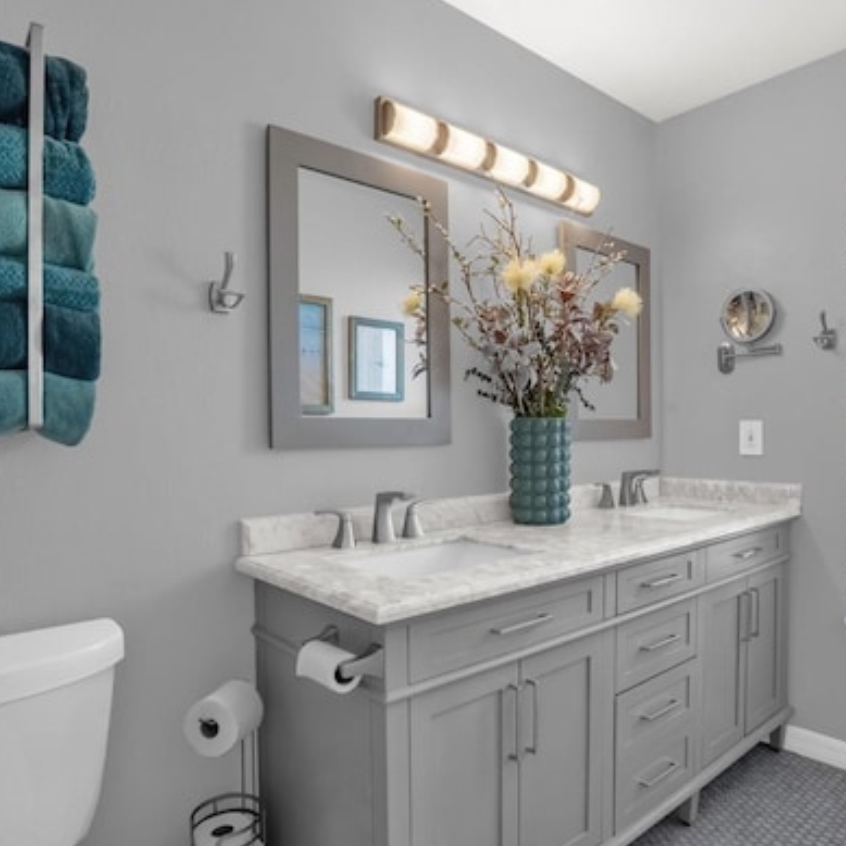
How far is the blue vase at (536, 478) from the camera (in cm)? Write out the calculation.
Edges: (540, 416), (539, 526)
True size ≈ 33.6 cm
Size in pixels = √((540 − 539)² + (526 − 416)²) = 110 px
Focal length ≈ 660 px
Depth = focal length × true size / size in pixels = 660 × 33.6 / 110 = 201.6 cm
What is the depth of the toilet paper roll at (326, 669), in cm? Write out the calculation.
Edges: (297, 652), (361, 680)
True size ≈ 12.7 cm
Size in pixels = √((361 − 297)² + (680 − 652)²) = 70 px
Depth = focal length × true size / size in pixels = 660 × 12.7 / 70 = 119.7 cm
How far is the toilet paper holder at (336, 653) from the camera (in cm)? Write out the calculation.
Edges: (296, 655), (388, 655)
True size ≈ 16.6 cm
Size in pixels = 388 − 296 = 92 px
Depth = focal length × true size / size in pixels = 660 × 16.6 / 92 = 119.1 cm
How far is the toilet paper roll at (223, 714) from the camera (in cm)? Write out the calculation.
Edges: (188, 742), (260, 695)
True size ≈ 17.8 cm
Size in pixels = √((260 − 188)² + (742 − 695)²) = 86 px
Depth = focal length × true size / size in pixels = 660 × 17.8 / 86 = 136.6 cm
